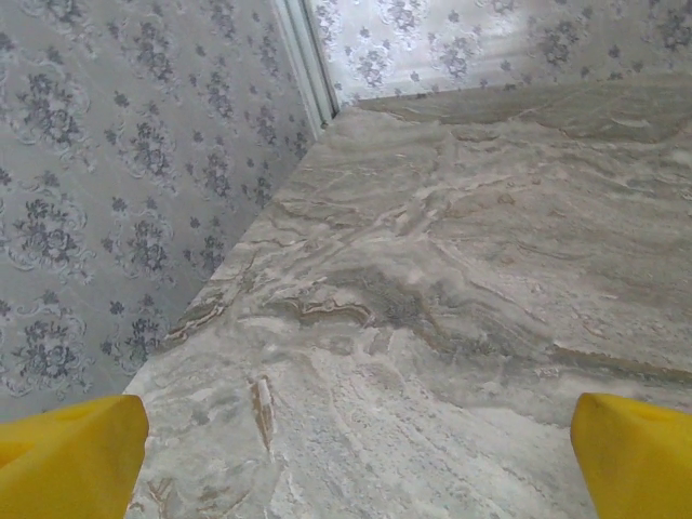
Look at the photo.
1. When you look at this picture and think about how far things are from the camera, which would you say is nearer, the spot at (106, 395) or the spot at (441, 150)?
Of the two, the spot at (106, 395) and the spot at (441, 150), the one nearest the camera is the spot at (106, 395).
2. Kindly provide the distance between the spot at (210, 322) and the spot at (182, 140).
The 3D distance between the spot at (210, 322) and the spot at (182, 140) comes to 19.3 cm.
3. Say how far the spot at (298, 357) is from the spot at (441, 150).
The Euclidean distance from the spot at (298, 357) to the spot at (441, 150) measures 26.7 cm.
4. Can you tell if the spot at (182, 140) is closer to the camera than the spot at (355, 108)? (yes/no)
Yes.
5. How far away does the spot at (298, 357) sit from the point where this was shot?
The photo places the spot at (298, 357) at a depth of 28.2 cm.
